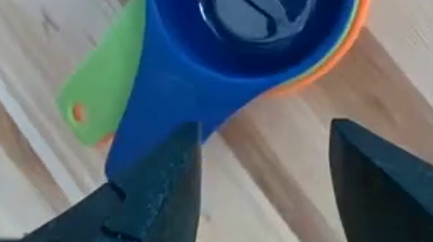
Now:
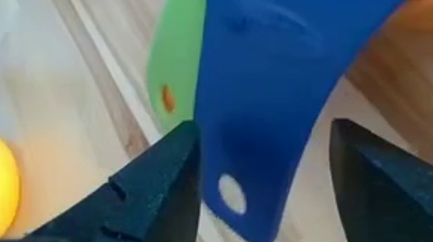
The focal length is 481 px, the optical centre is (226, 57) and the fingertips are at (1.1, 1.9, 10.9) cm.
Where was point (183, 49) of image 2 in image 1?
[104, 81]
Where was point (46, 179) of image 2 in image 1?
out of view
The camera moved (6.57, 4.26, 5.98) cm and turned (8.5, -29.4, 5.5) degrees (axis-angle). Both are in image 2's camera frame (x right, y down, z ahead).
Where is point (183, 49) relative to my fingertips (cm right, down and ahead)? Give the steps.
Same point in image 1: (104, 81)
Lens distortion: small
Without the rotation = (104, 81) rotated by (-8.5, 29.4, -5.5) degrees = (363, 155)
Parallax in x = 363 - 183 = 180 px
Pixels from centre = 363 - 226 = 137 px
Depth = (focal length · move right - pixels from centre · move ahead) / parallax = (481 · 6.57 - 137 · 5.98) / 180 = (3160.17 - 819.26) / 180 = 2340.91 / 180 = 13.0 cm
Right of the camera = (x - centre x) · depth / focal length = (183 - 226) · 13.0 / 481 = -1.2 cm
Down from the camera = (y - centre y) · depth / focal length = (49 - 57) · 13.0 / 481 = -0.2 cm
Offset = (right, down, depth) - fingertips = (-1.2, -0.2, 13.0) - (1.1, 1.9, 10.9) = (-2.3, -2.1, 2.1) cm
Between the fingers? no
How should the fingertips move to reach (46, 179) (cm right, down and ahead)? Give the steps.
Same point in image 1: out of view, so can't triangulate
Depth by eye ≈ 27.1 cm
Right of the camera = (x - centre x) · depth / focal length = (46 - 226) · 27.1 / 481 = -10.1 cm
Down from the camera = (y - centre y) · depth / focal length = (179 - 57) · 27.1 / 481 = 6.9 cm
Offset = (right, down, depth) - fingertips = (-10.1, 6.9, 27.1) - (1.1, 1.9, 10.9) = (-11.2, 5.0, 16.2) cm
Between the fingers? no
